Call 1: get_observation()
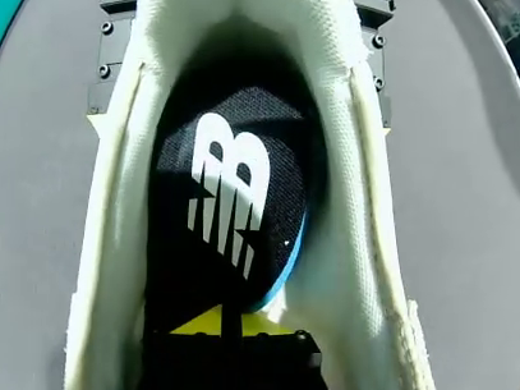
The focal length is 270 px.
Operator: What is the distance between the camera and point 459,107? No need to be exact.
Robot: 0.18 m
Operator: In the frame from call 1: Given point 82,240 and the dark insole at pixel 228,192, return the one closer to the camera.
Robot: the dark insole at pixel 228,192
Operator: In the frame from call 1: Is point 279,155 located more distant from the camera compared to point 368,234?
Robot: yes
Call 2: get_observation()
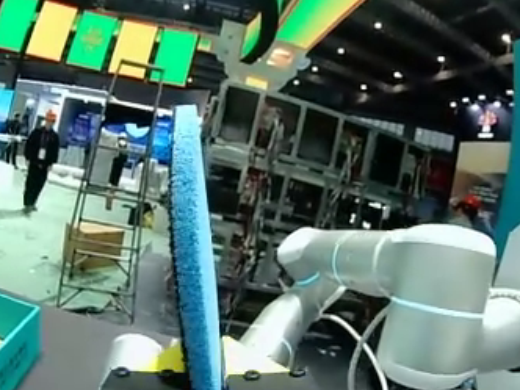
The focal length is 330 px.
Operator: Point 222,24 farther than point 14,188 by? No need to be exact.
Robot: 1.56 m
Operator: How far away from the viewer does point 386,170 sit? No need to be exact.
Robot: 2.48 m
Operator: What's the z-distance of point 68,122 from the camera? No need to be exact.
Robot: 5.89 m
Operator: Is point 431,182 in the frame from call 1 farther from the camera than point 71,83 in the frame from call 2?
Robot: no
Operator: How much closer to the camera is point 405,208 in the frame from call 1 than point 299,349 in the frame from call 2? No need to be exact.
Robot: 2.34 m
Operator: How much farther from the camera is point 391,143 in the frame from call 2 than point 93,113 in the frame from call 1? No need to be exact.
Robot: 2.37 m
